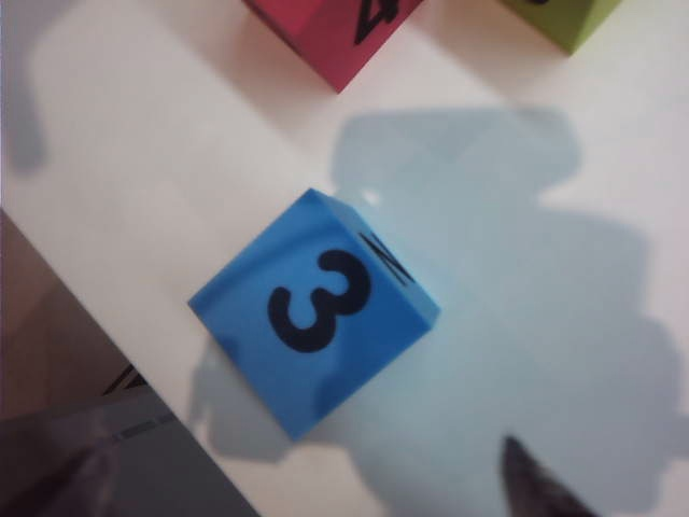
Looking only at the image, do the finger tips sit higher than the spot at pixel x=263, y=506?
Yes.
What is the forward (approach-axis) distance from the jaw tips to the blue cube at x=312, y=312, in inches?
About 1.7 in.
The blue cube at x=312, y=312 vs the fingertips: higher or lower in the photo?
Higher.
